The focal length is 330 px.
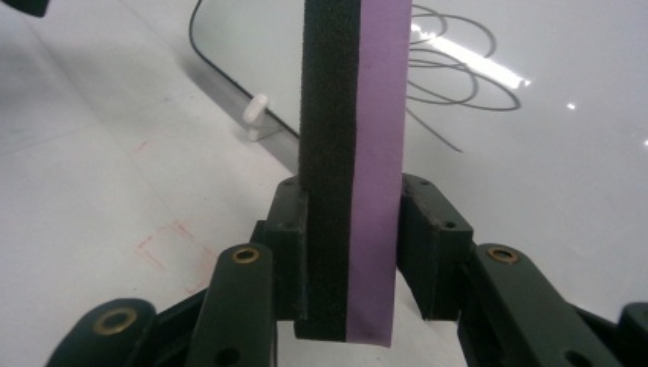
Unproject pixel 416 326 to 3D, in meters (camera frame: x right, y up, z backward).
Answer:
(0.049, -0.076, -0.176)

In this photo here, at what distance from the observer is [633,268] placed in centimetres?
13.8

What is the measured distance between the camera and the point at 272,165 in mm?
237

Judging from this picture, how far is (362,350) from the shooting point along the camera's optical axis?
0.165 metres

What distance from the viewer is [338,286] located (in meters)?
0.090

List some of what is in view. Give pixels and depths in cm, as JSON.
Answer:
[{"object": "purple-and-black eraser", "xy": [349, 153], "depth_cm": 8.8}]

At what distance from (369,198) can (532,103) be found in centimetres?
12.1

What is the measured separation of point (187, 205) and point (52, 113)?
13.5cm

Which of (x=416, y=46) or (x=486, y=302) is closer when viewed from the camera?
(x=486, y=302)

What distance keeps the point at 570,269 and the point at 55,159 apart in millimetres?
298

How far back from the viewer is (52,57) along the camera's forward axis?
11.15 inches

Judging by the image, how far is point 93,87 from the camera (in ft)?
0.875

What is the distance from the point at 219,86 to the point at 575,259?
0.907ft

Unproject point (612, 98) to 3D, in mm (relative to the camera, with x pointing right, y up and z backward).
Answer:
(127, 37, -145)

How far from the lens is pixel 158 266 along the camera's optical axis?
0.178 m

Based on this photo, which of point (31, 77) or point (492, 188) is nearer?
point (492, 188)

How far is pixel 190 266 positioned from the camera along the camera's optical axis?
18.0 cm

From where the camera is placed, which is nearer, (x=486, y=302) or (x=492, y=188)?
(x=486, y=302)
